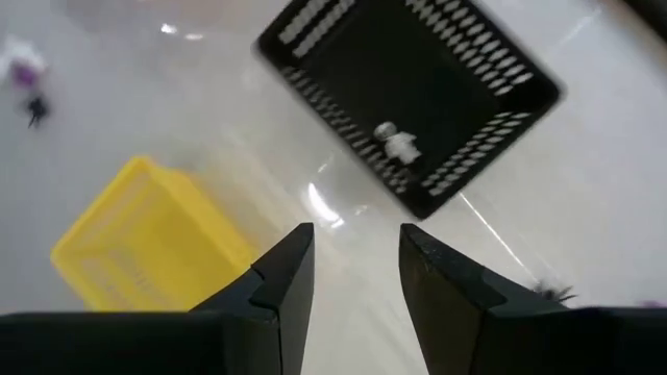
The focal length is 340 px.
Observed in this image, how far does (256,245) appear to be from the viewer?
284mm

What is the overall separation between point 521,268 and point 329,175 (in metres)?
0.160

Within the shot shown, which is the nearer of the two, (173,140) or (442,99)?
(442,99)

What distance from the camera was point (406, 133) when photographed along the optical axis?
25.1 cm

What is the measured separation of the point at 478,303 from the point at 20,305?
43.7 centimetres

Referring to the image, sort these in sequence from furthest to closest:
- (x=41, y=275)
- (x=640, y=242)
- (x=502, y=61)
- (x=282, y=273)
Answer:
(x=41, y=275)
(x=640, y=242)
(x=502, y=61)
(x=282, y=273)

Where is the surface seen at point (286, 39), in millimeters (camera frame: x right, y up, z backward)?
(-30, 99, -226)

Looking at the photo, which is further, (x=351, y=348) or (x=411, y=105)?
(x=351, y=348)

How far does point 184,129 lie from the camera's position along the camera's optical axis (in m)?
0.286

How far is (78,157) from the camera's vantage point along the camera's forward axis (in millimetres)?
305

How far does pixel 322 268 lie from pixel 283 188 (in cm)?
7.2

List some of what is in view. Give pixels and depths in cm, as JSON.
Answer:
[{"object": "black basket", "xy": [459, 64], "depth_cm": 24.2}]

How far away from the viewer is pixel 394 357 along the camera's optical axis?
27.3 centimetres

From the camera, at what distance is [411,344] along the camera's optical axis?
27.0 cm

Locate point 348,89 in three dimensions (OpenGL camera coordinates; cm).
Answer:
(1.3, 7.4, -25.7)

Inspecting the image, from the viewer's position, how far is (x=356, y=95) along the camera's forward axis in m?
0.256

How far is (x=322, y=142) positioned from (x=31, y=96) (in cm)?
27.5

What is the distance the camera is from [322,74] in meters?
0.260
